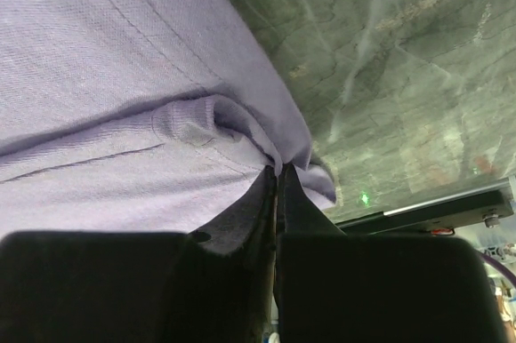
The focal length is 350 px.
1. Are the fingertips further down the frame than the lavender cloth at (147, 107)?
Yes
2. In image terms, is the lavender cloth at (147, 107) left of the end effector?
Yes
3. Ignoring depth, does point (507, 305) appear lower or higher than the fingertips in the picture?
Lower
